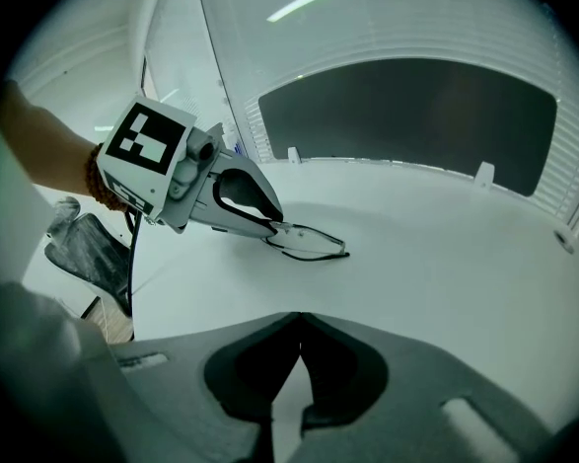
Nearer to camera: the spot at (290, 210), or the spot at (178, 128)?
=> It looks like the spot at (178, 128) is nearer.
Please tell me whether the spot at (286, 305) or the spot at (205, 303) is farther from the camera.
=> It would be the spot at (205, 303).
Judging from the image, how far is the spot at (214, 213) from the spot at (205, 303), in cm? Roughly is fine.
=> I get 11 centimetres.
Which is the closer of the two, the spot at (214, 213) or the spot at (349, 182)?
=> the spot at (214, 213)
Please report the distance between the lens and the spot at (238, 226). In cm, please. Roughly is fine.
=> It's 17 centimetres away.
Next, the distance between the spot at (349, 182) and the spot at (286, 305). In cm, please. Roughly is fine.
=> It comes to 28 centimetres.
